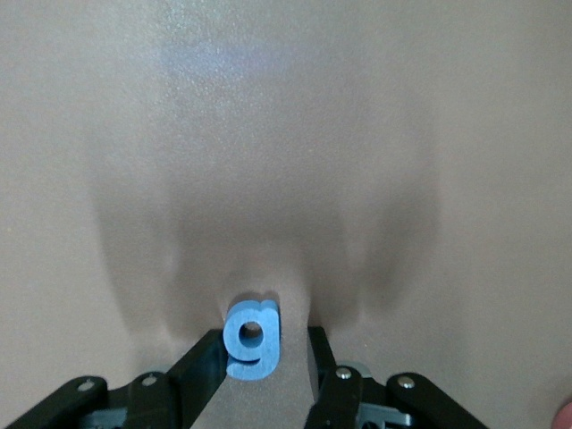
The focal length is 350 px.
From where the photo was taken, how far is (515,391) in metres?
0.17

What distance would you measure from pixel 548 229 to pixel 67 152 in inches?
8.24

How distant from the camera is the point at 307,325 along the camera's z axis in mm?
155

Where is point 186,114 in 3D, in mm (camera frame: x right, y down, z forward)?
(-41, -41, 138)

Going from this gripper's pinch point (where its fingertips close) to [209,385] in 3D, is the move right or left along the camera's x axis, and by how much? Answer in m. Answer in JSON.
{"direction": "left", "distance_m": 0.020}

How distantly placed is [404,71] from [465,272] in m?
0.09

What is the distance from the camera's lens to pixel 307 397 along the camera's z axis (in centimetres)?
16.0

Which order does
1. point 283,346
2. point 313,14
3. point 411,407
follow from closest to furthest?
point 411,407 < point 313,14 < point 283,346

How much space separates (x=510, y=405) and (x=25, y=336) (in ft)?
0.74

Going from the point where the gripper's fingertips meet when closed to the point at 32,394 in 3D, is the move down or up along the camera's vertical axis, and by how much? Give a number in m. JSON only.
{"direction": "down", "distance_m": 0.019}

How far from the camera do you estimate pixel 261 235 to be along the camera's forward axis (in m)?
0.15

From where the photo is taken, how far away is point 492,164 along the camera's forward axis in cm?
14.9

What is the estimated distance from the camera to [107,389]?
10.5cm

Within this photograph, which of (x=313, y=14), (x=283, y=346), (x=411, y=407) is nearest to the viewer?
(x=411, y=407)

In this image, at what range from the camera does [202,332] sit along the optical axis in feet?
0.50

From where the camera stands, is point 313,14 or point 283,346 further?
point 283,346

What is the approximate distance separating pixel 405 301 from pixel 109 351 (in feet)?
0.44

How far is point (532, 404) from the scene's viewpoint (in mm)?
169

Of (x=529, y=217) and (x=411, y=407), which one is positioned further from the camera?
(x=529, y=217)

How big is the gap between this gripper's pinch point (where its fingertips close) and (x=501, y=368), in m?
0.12

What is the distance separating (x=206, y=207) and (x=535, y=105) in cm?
14.6

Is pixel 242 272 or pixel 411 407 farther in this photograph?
pixel 242 272

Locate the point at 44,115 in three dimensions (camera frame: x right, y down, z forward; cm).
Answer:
(-9.6, -3.9, 13.5)

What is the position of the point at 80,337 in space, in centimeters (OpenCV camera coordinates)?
(-9.0, 5.3, 14.9)

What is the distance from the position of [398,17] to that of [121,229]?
0.14 metres

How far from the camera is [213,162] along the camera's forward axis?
142mm

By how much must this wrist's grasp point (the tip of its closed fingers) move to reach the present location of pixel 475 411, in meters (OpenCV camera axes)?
(0.103, 0.036, 0.004)
